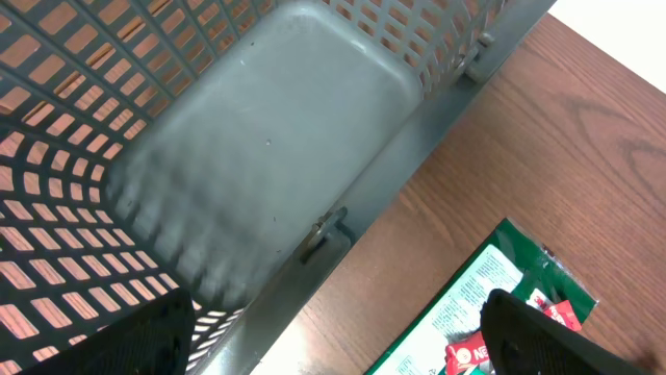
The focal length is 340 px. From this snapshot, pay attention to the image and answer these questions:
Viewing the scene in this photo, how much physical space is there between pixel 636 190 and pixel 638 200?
0.044 feet

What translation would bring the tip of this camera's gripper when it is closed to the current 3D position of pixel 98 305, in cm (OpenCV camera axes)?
(-17.6, 5.3, 15.3)

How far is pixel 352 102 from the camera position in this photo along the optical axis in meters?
0.43

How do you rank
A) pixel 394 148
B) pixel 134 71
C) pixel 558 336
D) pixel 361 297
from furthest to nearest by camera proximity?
pixel 361 297 → pixel 134 71 → pixel 394 148 → pixel 558 336

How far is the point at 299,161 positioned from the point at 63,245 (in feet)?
0.79

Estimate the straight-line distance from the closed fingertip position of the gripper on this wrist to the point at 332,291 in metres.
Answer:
0.31

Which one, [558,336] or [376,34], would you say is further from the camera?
[376,34]

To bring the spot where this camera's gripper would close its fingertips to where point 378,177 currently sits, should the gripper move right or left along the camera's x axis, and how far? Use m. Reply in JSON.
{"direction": "right", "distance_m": 0.024}

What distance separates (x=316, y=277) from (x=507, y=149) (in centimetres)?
36.3

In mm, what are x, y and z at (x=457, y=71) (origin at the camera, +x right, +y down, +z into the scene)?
(70, -68, 195)

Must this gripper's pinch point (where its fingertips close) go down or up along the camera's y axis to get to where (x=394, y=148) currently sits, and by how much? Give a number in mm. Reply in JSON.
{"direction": "up", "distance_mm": 56}

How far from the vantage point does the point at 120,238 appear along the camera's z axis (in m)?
0.36

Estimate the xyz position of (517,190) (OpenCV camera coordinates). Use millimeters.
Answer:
(230, 2, 424)

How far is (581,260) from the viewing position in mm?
404

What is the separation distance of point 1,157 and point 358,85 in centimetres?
36.2

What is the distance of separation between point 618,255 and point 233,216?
46.5 centimetres

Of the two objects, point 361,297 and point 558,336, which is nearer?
point 558,336

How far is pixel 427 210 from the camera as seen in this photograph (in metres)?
0.42

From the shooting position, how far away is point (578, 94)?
45.4 centimetres

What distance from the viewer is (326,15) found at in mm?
452

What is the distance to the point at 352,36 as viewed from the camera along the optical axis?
0.45m

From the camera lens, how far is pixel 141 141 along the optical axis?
0.41m

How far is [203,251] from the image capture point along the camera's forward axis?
0.38 meters

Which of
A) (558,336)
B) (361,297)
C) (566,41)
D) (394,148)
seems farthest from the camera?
(566,41)

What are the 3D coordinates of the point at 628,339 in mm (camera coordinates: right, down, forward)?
(336, 173, 384)

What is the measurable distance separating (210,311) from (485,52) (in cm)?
35.7
